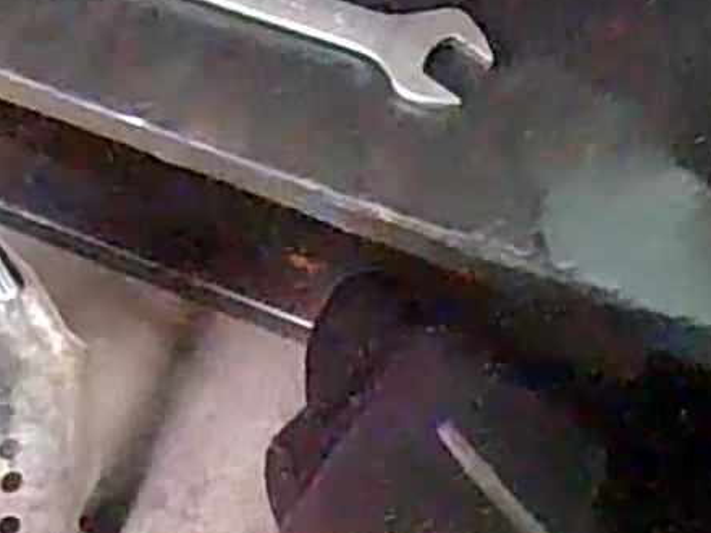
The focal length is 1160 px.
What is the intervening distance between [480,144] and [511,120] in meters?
0.013

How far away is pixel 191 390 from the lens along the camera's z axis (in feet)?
3.043

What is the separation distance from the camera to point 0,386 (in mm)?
547

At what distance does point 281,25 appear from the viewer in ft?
1.241

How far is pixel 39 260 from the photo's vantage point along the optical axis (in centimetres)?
87.4

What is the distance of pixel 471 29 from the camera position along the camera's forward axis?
37.8 cm

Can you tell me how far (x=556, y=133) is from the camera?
0.373 metres

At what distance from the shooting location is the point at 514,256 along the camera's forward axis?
0.359 meters

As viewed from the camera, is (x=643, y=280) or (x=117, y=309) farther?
(x=117, y=309)

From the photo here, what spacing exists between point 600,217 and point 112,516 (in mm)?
621

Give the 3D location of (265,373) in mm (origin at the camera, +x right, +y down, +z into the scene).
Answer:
(-73, 87, 935)

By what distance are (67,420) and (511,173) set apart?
0.272m

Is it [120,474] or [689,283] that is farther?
[120,474]

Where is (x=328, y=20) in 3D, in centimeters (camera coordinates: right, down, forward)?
(-0.9, -8.0, 37.8)

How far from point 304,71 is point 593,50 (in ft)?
0.309

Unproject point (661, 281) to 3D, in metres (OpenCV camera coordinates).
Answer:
(0.093, 0.005, 0.356)

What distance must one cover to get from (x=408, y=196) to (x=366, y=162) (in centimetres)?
1.8

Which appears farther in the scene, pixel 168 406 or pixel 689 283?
pixel 168 406

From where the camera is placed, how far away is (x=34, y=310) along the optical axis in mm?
560

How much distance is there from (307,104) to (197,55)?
0.130 ft

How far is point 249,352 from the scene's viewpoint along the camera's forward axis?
36.82 inches
